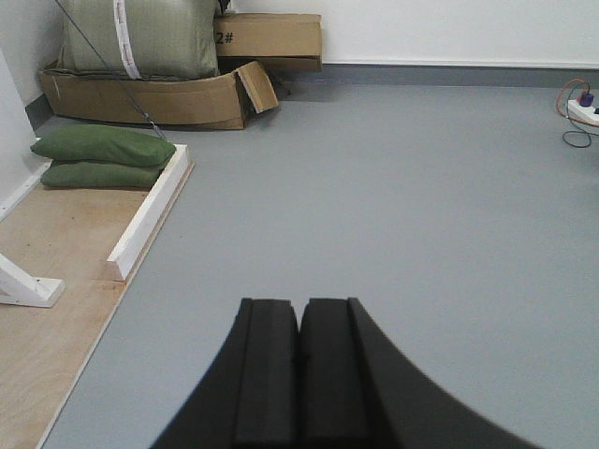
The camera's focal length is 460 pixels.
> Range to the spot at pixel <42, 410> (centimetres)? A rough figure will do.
Approximately 104 centimetres.
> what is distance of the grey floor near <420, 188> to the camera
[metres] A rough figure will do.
Around 1.72 metres.
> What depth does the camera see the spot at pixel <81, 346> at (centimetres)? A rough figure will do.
The spot at pixel <81, 346> sits about 118 centimetres away.
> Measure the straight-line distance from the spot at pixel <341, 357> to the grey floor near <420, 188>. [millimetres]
That's roughly 1663 millimetres.
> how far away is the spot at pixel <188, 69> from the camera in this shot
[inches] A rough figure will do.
75 inches or so.
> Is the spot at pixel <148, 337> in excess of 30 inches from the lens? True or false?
True.
